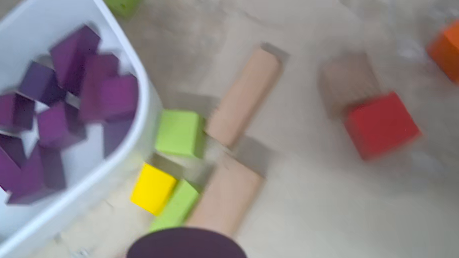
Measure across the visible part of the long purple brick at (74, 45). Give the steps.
True size ≈ 5.4 cm
Opposite edges: (59, 83), (83, 25)
Apparent size = √((83 − 59)² + (83 − 25)²) = 63 px
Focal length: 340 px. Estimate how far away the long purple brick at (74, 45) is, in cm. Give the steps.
Distance = focal length × true size ÷ apparent size = 340 × 5.4 ÷ 63 = 29.1 cm
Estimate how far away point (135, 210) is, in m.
0.280
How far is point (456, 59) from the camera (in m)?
0.212
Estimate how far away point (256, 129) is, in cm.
26.4
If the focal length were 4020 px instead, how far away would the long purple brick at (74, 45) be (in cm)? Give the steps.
Distance = focal length × true size ÷ apparent size = 4020 × 5.4 ÷ 63 = 344.6 cm
